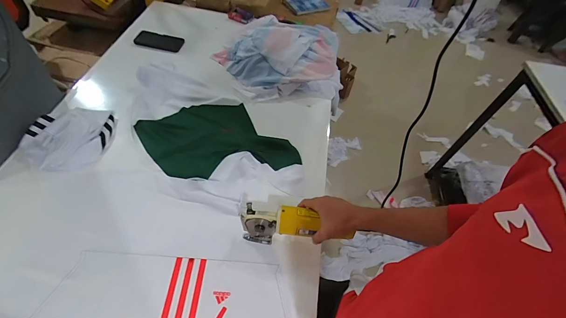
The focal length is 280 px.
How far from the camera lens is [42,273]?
557 mm

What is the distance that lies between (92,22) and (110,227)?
1.117 meters

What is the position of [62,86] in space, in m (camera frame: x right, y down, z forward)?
(-0.773, -0.254, 0.996)

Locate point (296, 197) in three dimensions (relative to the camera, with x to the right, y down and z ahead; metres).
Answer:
(0.034, 0.097, 0.723)

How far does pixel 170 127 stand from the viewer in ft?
2.614

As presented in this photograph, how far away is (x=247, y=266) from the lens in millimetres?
608

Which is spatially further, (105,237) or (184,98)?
(184,98)

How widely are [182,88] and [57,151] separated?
369 mm

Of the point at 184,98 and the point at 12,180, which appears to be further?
the point at 184,98

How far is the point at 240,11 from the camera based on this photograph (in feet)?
3.900

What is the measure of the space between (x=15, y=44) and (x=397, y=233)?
942 millimetres

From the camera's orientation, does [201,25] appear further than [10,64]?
Yes

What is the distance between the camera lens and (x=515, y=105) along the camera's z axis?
218.6 cm

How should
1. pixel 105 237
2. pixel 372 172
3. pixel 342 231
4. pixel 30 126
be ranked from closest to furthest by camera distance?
1. pixel 342 231
2. pixel 105 237
3. pixel 30 126
4. pixel 372 172

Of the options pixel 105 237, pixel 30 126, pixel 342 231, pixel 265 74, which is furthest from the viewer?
pixel 265 74

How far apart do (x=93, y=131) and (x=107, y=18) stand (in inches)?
31.73

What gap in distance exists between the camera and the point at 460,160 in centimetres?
172.3

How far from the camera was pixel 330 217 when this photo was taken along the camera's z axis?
0.578m

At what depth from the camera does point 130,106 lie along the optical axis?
821mm

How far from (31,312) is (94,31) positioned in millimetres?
1265

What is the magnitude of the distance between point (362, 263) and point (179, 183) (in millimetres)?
1087

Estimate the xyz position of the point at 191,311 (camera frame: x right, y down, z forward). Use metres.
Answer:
(-0.179, 0.300, 0.557)

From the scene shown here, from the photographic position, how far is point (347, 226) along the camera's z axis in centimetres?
55.5
